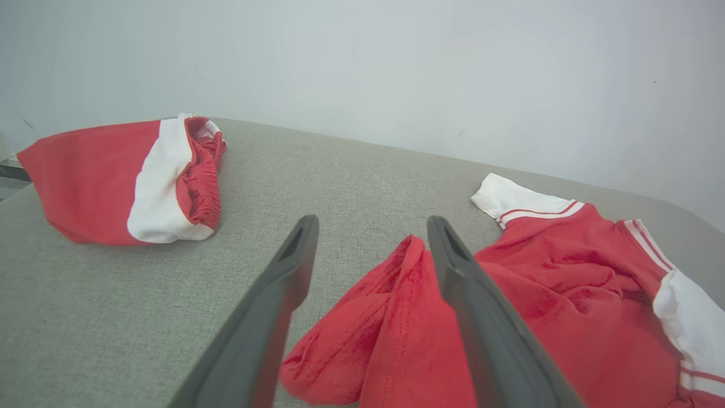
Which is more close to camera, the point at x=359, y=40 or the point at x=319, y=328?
point at x=319, y=328
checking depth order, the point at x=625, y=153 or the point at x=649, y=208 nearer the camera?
point at x=649, y=208
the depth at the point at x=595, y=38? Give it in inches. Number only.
20.4
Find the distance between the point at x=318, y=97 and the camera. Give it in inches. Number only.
23.2
